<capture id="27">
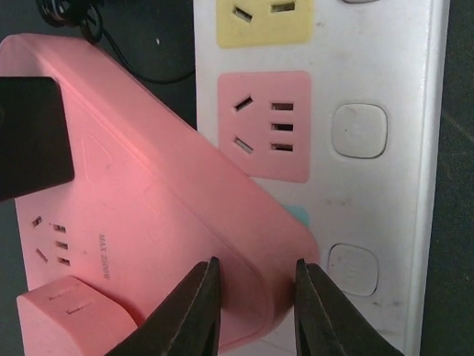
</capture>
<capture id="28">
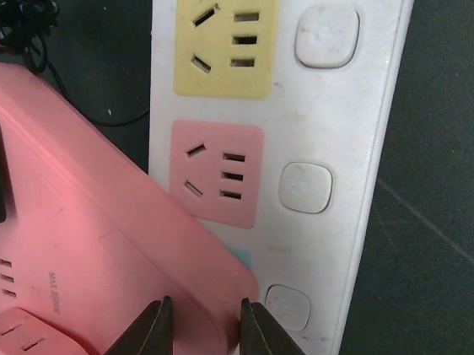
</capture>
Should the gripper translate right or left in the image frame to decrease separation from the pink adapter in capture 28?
left

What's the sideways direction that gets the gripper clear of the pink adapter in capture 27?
right

